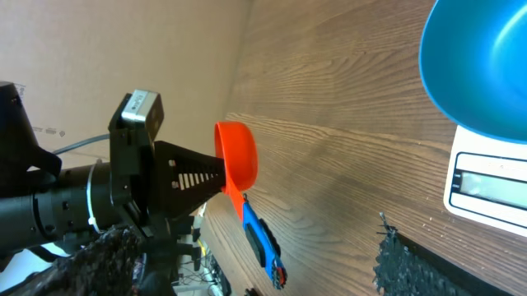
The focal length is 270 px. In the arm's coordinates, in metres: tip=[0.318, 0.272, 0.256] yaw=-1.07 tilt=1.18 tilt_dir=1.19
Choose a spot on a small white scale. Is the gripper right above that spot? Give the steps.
Small white scale: pixel (486, 187)
Spot straight below the gripper: (522, 248)
Offset right in the image ≈ -0.005 m
Offset up in the image ≈ 0.051 m
Image right, in the arm's axes = (cos(yaw), sin(yaw)) = (cos(-1.07), sin(-1.07)) = (0.480, -0.877)
Image up, in the arm's axes = (-sin(yaw), cos(yaw)) = (0.877, 0.480)
Move = offset right × image right + offset up × image up = -0.005 × (0.480, -0.877) + 0.051 × (0.877, 0.480) = (0.042, 0.029) m
Goal = tip + move = (0.318, 0.272) + (0.042, 0.029) = (0.360, 0.301) m
Distance to move = √(0.042² + 0.029²) = 0.051 m
Lined up (within 0.02 m)? 0.051 ≥ 0.02, so no
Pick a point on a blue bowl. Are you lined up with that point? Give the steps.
Blue bowl: pixel (473, 53)
Spot straight below the gripper: (522, 248)
Offset right in the image ≈ 0.025 m (as if seen from straight overhead; perspective puts the point's pixel left of the landing spot)
Offset up in the image ≈ 0.163 m
Image right, in the arm's axes = (cos(yaw), sin(yaw)) = (cos(-1.07), sin(-1.07)) = (0.480, -0.877)
Image up, in the arm's axes = (-sin(yaw), cos(yaw)) = (0.877, 0.480)
Move = offset right × image right + offset up × image up = 0.025 × (0.480, -0.877) + 0.163 × (0.877, 0.480) = (0.155, 0.056) m
Goal = tip + move = (0.318, 0.272) + (0.155, 0.056) = (0.473, 0.328) m
Distance to move = √(0.155² + 0.056²) = 0.165 m
Lined up (within 0.02 m)? 0.165 ≥ 0.02, so no
